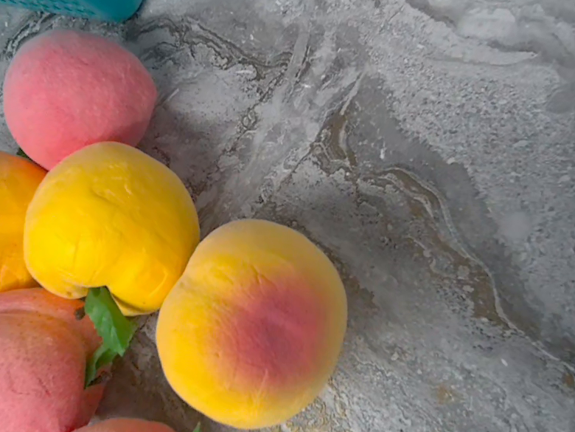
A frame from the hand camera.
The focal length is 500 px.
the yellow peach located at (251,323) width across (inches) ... 2.6
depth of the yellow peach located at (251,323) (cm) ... 17.7
